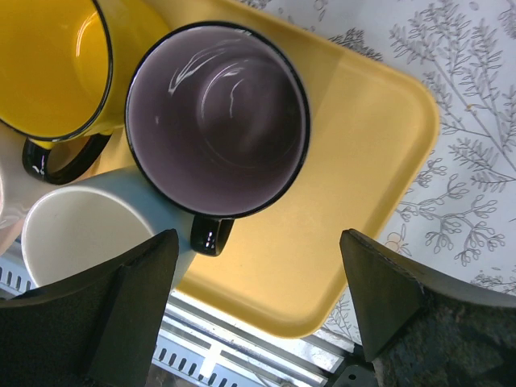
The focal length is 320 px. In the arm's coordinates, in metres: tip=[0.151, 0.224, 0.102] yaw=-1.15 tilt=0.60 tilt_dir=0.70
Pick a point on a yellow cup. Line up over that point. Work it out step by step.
Yellow cup: pixel (48, 65)
Going straight down, the gripper lands at: (284, 185)
Error right in the image ≈ -0.153 m
Error up in the image ≈ 0.085 m
Image right, in the arm's axes = (cos(yaw), sin(yaw)) = (cos(-1.15), sin(-1.15)) = (0.408, -0.913)
Image up, in the arm's axes = (-sin(yaw), cos(yaw)) = (0.913, 0.408)
Move = error right × image right + error up × image up = -0.153 × (0.408, -0.913) + 0.085 × (0.913, 0.408) = (0.015, 0.174) m
New position = tip + move = (0.151, 0.224) + (0.015, 0.174) = (0.166, 0.398) m
Distance to move = √(0.015² + 0.174²) = 0.175 m
Lined up before moving (within 0.02 m)? 0.175 ≥ 0.02, so no
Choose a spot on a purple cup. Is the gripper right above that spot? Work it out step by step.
Purple cup: pixel (218, 121)
Going straight down, the gripper lands at: (284, 185)
Error right in the image ≈ -0.040 m
Error up in the image ≈ 0.048 m
Image right, in the arm's axes = (cos(yaw), sin(yaw)) = (cos(-1.15), sin(-1.15)) = (0.408, -0.913)
Image up, in the arm's axes = (-sin(yaw), cos(yaw)) = (0.913, 0.408)
Move = error right × image right + error up × image up = -0.040 × (0.408, -0.913) + 0.048 × (0.913, 0.408) = (0.028, 0.056) m
New position = tip + move = (0.151, 0.224) + (0.028, 0.056) = (0.179, 0.280) m
Distance to move = √(0.028² + 0.056²) = 0.063 m
Lined up (within 0.02 m)? 0.063 ≥ 0.02, so no
